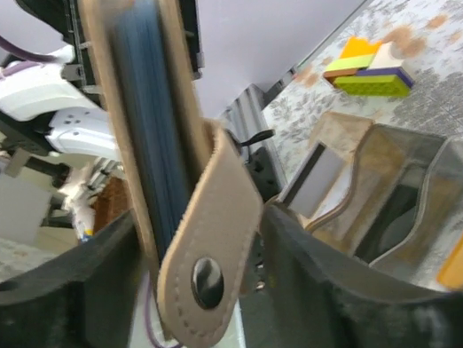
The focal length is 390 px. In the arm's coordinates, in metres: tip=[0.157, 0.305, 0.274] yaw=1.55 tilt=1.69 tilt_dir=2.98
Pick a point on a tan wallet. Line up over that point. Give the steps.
Tan wallet: at (218, 226)
Where the gripper would land: below the picture
Offset right in the picture: about 0.022 m
Offset up in the picture: about -0.029 m (measured parallel to the ground, though from here the point appears above the landing spot)
Picture right, in the arm's axes = (cos(yaw), sin(yaw)) = (cos(1.55), sin(1.55)) = (0.021, 1.000)
Picture up, in the arm's axes = (-sin(yaw), cos(yaw)) = (-1.000, 0.021)
Move = offset right * picture right + offset up * picture up = 0.022 * (0.021, 1.000) + (-0.029) * (-1.000, 0.021) = (0.029, 0.021) m
New position = tip + move = (0.157, 0.305) + (0.029, 0.021) = (0.186, 0.326) m
Length of the move = sqrt(0.029^2 + 0.021^2) = 0.036 m
Lined up already (within 0.02 m)? 0.036 >= 0.02, so no
